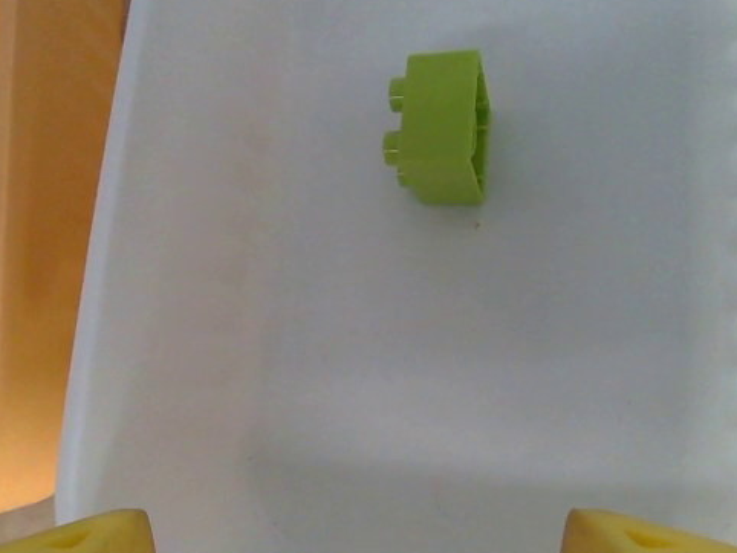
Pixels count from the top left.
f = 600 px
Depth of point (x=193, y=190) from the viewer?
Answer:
Point (x=193, y=190) sits about 6.6in away.
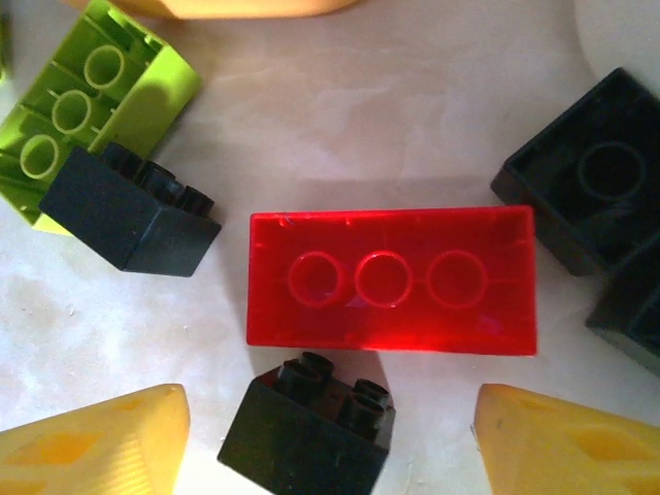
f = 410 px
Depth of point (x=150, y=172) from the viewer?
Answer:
Point (x=150, y=172) sits about 4.1in away.
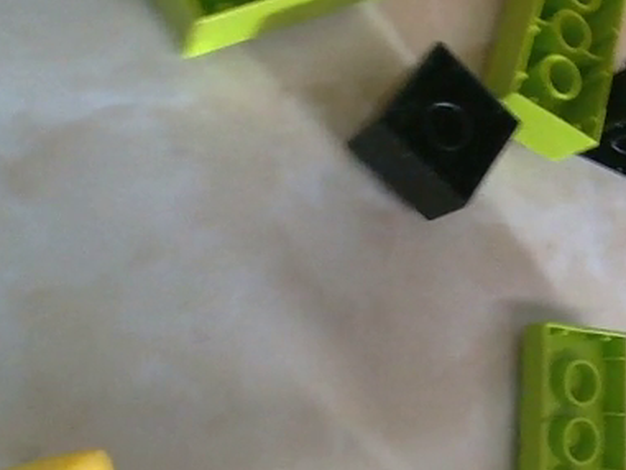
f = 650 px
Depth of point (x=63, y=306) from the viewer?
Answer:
Point (x=63, y=306) sits about 5.7in away.
